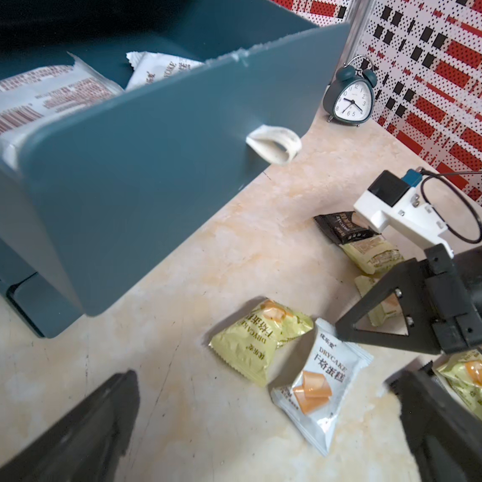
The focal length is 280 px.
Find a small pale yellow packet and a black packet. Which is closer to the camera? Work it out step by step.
Small pale yellow packet: at (246, 343), depth ≈ 23.7 cm
Black packet: at (336, 224), depth ≈ 36.1 cm
Depths: 23.7 < 36.1
Closer: small pale yellow packet
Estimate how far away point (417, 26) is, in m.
0.578
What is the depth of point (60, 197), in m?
0.062
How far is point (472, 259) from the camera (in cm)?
21.5
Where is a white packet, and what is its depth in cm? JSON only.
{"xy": [311, 400], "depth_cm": 23.0}
